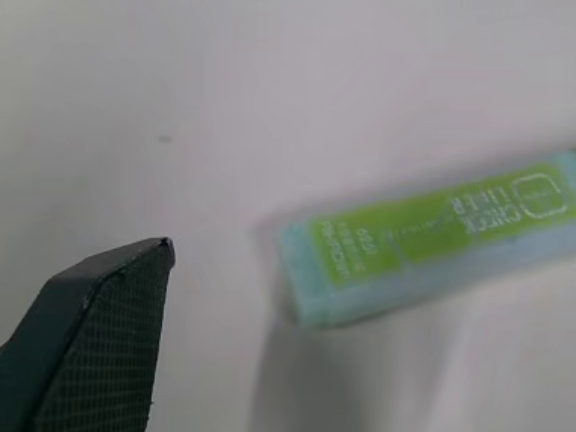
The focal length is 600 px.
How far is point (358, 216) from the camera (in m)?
0.144
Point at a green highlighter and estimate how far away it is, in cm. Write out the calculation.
Pixel: (497, 226)
Edge pixels: (487, 171), (512, 268)
Apparent size = √((512 − 487)² + (268 − 171)²) = 100 px
Real size ≈ 2.5 cm
Distance = focal length × real size / apparent size = 600 × 2.5 / 100 = 15.0 cm
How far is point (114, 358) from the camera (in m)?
0.074
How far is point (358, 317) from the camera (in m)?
0.139
